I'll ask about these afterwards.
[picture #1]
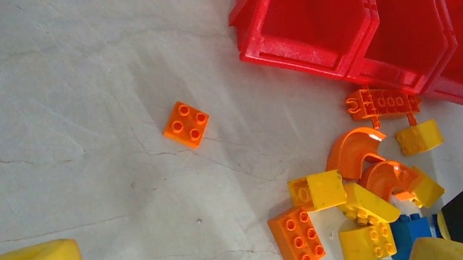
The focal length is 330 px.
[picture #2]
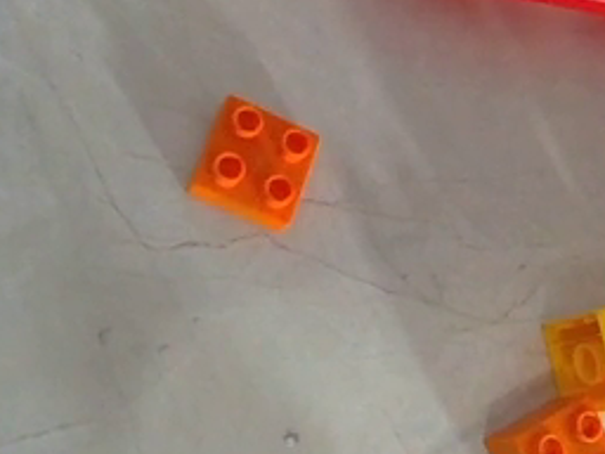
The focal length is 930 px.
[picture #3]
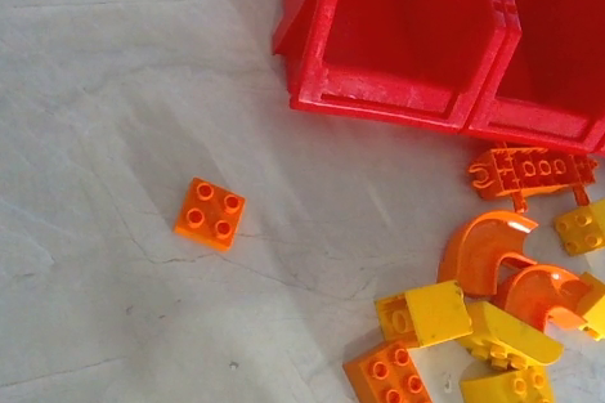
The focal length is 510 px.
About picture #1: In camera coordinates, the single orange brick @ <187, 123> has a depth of 0.278m.
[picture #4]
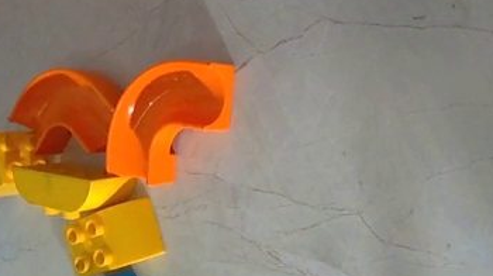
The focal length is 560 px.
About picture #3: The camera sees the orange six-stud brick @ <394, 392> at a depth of 0.270m.
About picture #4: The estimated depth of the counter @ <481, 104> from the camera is 0.213m.
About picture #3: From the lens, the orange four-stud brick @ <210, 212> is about 0.272m away.
